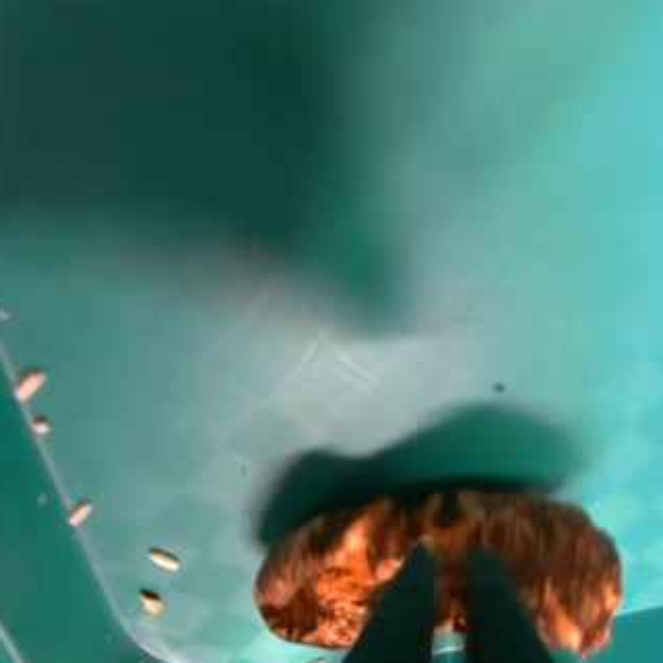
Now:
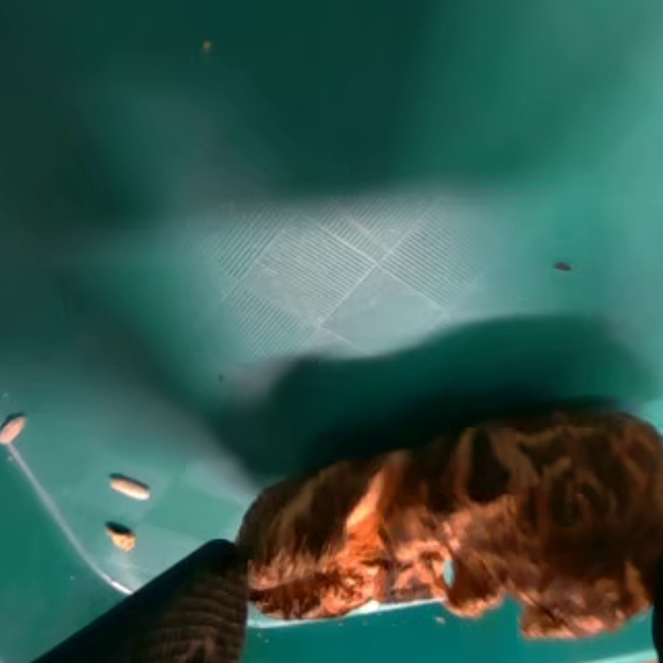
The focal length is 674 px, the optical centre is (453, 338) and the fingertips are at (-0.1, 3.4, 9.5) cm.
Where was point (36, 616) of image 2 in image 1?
out of view
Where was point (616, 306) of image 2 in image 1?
[542, 413]
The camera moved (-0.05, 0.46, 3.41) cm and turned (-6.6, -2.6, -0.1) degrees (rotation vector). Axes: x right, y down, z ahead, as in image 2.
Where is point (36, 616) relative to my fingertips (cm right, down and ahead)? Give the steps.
Same point in image 1: out of view, so can't triangulate
Depth ≈ 10.7 cm
Right of the camera = (x − centre x) × depth / focal length = (36 − 453) × 10.7 / 674 = -6.6 cm
Down from the camera = (y − centre y) × depth / focal length = (616 − 338) × 10.7 / 674 = 4.4 cm
Offset = (right, down, depth) − fingertips = (-6.6, 4.4, 10.7) − (-0.1, 3.4, 9.5) = (-6.5, 1.0, 1.2) cm
Between the fingers? no
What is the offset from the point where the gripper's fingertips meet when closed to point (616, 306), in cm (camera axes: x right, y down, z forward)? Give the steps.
Same point in image 1: (542, 413)
Lens distortion: small
With the camera's turn undone = (542, 413) rotated by (6.6, 2.6, 0.1) degrees = (573, 335)
Parallax in x = 573 − 616 = -43 px
Pixels from centre = 573 − 453 = 120 px
Depth = (focal length × move right − pixels from centre × move ahead) / parallax = (674 × (-0.05) − 120 × 3.41) / (-43) = (-33.7 − 409.2) / (-43) = -442.9 / (-43) = 10.3 cm
Right of the camera = (x − centre x) × depth / focal length = (616 − 453) × 10.3 / 674 = 2.5 cm
Down from the camera = (y − centre y) × depth / focal length = (306 − 338) × 10.3 / 674 = -0.5 cm
Offset = (right, down, depth) − fingertips = (2.5, -0.5, 10.3) − (-0.1, 3.4, 9.5) = (2.6, -3.9, 0.8) cm
Between the fingers? no
